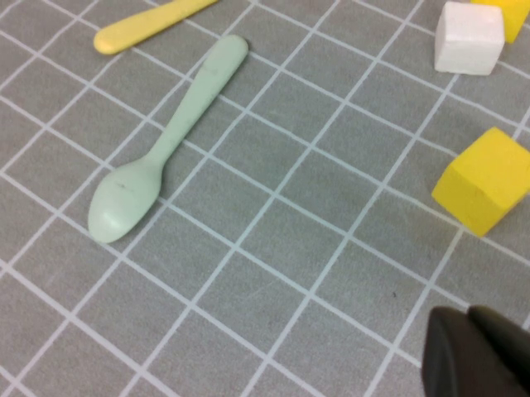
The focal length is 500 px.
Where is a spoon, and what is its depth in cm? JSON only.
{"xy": [166, 141], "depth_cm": 30.2}
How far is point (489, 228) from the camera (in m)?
0.26
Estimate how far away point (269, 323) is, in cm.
25.8
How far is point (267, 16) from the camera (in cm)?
34.9
